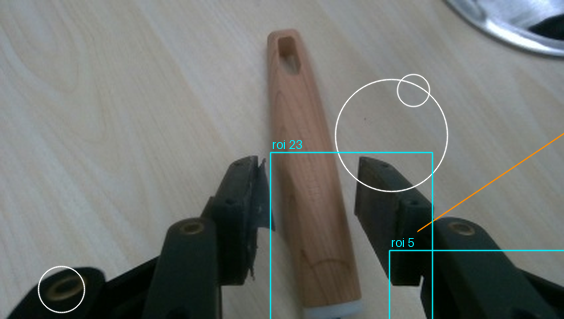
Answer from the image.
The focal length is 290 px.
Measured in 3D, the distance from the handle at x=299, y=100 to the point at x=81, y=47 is 4.4 inches.
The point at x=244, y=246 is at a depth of 2.8 inches.
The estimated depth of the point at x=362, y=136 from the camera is 5.4 inches.
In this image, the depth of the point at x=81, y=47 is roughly 5.5 inches.
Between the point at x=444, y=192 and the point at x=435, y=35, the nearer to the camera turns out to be the point at x=444, y=192.
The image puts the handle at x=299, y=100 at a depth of 5.0 inches.
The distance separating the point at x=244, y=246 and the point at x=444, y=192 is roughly 4.2 inches.
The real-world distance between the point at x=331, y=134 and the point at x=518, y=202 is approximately 3.7 inches.
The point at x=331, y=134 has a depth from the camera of 5.4 inches.
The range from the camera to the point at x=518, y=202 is 5.3 inches.
